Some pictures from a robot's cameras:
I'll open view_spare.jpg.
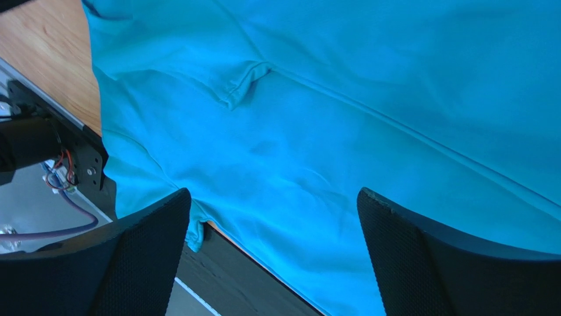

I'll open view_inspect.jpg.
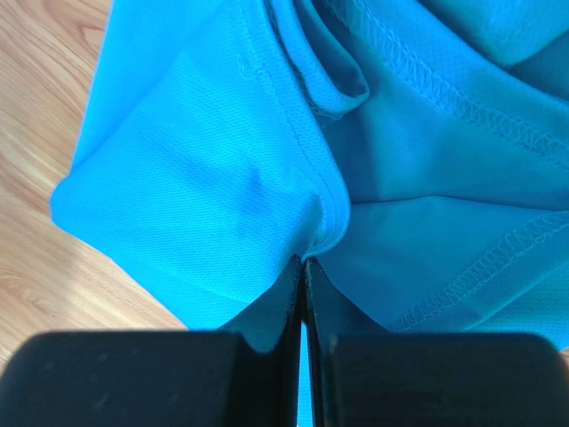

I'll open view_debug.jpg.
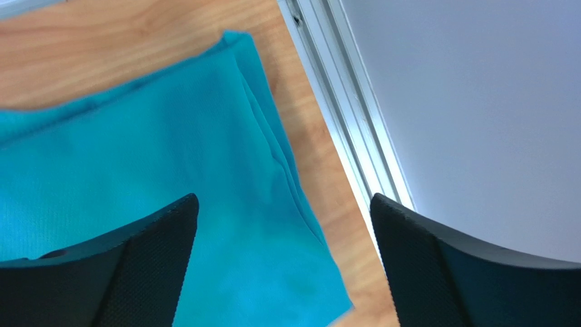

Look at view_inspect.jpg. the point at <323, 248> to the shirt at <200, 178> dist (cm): 6
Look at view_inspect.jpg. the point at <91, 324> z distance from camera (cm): 27
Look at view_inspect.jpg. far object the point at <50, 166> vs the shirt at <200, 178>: point at <50, 166>
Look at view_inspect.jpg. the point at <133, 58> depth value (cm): 16
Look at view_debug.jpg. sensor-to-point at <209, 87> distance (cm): 18
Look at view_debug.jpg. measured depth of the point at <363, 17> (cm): 21
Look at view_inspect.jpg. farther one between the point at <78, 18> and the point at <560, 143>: point at <78, 18>
